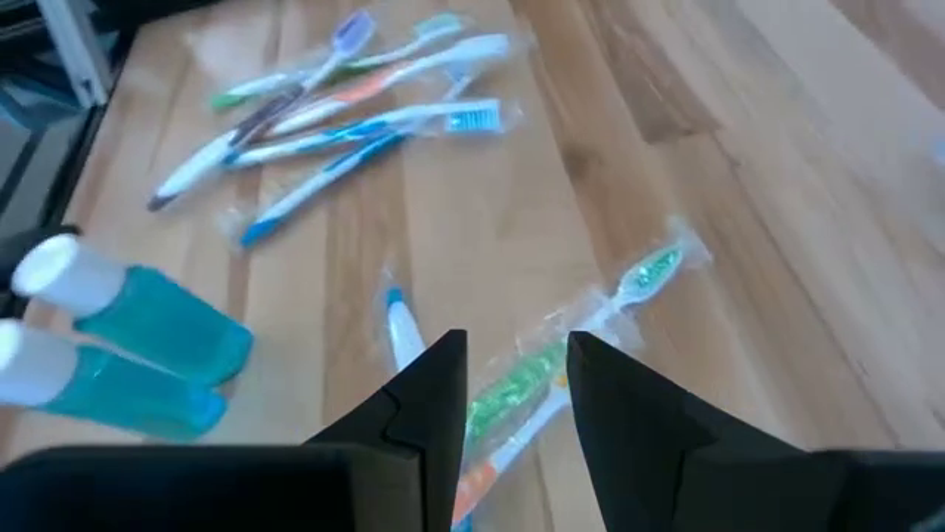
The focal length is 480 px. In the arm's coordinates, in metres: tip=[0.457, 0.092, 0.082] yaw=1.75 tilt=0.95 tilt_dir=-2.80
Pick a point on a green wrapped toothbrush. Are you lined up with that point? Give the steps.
Green wrapped toothbrush: pixel (510, 387)
Spot straight below the gripper: (551, 442)
Offset right in the picture ≈ -0.015 m
Offset up in the picture ≈ 0.022 m
Picture right, in the arm's axes = (cos(yaw), sin(yaw)) = (cos(1.75), sin(1.75)) = (-0.178, 0.984)
Picture up, in the arm's axes = (-sin(yaw), cos(yaw)) = (-0.984, -0.178)
Move = offset right × picture right + offset up × picture up = -0.015 × (-0.178, 0.984) + 0.022 × (-0.984, -0.178) = (-0.019, -0.019) m
Target = tip + move = (0.457, 0.092) + (-0.019, -0.019) = (0.438, 0.073) m
Distance to move = √((-0.019)² + (-0.019)²) = 0.027 m
Lined up (within 0.02 m)? 0.027 ≥ 0.02, so no
